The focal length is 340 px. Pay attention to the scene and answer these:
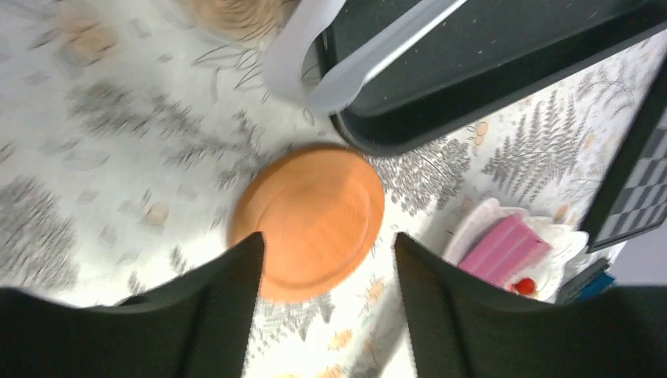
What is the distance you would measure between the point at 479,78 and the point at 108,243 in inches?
8.26

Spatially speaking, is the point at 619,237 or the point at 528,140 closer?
the point at 528,140

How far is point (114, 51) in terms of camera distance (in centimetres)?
10.9

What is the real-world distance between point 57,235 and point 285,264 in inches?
3.73

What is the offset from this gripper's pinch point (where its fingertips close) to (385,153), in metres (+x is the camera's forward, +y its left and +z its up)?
(0.008, -0.026, 0.037)

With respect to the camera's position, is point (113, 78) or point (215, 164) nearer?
point (113, 78)

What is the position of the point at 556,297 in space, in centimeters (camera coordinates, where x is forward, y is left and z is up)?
(47.9, -31.7, -14.9)

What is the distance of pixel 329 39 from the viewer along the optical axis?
0.127 meters

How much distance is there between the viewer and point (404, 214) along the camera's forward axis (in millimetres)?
223

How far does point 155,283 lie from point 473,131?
20.6cm

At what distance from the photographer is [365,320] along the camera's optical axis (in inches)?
9.77

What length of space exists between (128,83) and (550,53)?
24.7 cm

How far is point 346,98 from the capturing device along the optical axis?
0.347 ft

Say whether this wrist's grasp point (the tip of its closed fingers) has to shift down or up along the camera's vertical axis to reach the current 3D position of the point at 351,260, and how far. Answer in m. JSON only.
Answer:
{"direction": "down", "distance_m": 0.021}

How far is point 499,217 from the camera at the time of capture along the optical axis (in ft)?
0.855

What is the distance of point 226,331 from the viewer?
91 millimetres

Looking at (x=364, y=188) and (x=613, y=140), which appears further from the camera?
(x=613, y=140)

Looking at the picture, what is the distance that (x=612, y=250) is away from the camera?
54.5 centimetres

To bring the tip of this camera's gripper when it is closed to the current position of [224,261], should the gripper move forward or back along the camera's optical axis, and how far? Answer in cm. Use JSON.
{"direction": "back", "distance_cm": 4.5}

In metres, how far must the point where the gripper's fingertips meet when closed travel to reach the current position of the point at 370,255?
0.079

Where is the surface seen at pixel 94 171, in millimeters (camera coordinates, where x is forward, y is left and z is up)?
(120, 86, 8)

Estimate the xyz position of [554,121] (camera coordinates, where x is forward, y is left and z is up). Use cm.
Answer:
(27.9, -18.3, 5.9)

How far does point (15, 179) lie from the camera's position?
0.109 meters

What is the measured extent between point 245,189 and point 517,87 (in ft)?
0.546

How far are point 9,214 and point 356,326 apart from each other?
203mm

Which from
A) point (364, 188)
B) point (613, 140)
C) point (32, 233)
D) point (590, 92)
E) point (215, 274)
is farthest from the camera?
point (613, 140)

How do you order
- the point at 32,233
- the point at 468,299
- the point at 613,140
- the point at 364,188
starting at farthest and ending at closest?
the point at 613,140, the point at 364,188, the point at 32,233, the point at 468,299
